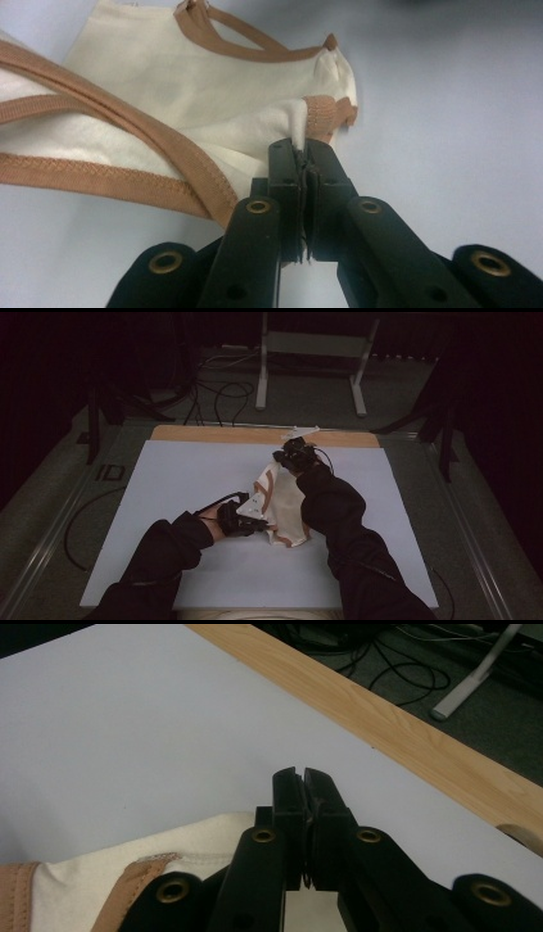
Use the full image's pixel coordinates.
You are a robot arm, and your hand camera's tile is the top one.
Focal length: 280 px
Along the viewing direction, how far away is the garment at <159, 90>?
around 0.21 m
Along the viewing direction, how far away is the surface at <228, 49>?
around 0.22 m
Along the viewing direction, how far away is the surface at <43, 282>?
around 0.17 m
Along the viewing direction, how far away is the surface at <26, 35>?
around 0.26 m
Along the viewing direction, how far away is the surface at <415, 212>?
around 0.15 m
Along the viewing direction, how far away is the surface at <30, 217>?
around 0.18 m
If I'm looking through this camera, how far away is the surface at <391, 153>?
around 0.17 m
